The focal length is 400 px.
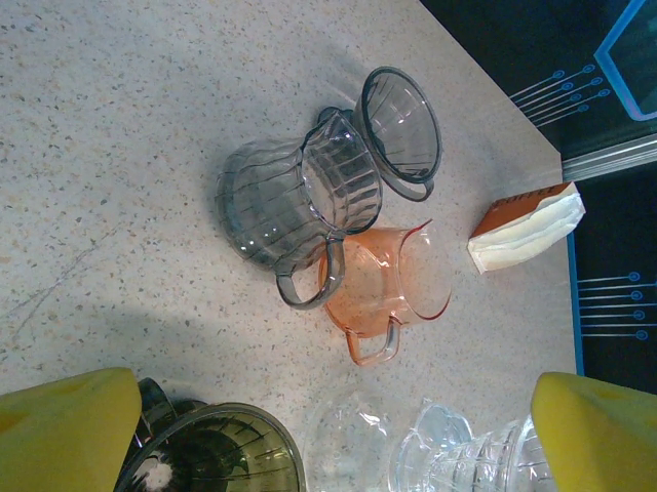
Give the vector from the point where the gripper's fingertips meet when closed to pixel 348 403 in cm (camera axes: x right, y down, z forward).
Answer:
(1.7, 10.8, 26.5)

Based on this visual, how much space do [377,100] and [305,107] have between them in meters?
0.070

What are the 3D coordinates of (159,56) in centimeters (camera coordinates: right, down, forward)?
(-12.7, -14.2, 29.8)

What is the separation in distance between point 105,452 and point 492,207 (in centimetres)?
60.3

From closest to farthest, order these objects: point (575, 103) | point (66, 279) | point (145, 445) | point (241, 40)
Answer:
1. point (145, 445)
2. point (66, 279)
3. point (241, 40)
4. point (575, 103)

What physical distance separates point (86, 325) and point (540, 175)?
788 millimetres

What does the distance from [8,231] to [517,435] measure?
30.1cm

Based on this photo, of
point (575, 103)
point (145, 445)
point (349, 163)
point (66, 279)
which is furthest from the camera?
point (575, 103)

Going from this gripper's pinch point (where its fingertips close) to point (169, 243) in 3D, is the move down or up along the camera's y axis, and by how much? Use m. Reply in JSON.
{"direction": "up", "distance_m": 0.036}

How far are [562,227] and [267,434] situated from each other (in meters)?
0.464

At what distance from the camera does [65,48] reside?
0.841 feet

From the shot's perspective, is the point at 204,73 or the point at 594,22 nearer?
the point at 204,73

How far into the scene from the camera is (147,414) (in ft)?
0.606

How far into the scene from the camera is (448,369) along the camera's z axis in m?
0.464

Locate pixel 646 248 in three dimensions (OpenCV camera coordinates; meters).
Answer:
(0.602, 0.006, 0.749)

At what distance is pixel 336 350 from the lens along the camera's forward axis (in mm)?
360

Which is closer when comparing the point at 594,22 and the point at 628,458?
the point at 628,458

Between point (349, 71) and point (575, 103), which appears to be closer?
point (349, 71)

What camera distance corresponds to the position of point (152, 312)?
0.864 feet

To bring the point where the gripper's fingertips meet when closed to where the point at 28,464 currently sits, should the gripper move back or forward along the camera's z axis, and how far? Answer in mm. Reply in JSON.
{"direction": "back", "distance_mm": 31}

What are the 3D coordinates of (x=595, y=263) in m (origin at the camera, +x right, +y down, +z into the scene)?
(0.545, 0.038, 0.806)

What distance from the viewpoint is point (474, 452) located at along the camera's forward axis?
0.756ft

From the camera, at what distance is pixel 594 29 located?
585 mm

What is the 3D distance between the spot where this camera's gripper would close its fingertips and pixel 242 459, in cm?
17.6

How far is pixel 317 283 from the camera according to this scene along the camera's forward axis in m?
0.360

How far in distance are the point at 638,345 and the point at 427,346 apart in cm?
52.3

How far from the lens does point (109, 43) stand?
0.276 m
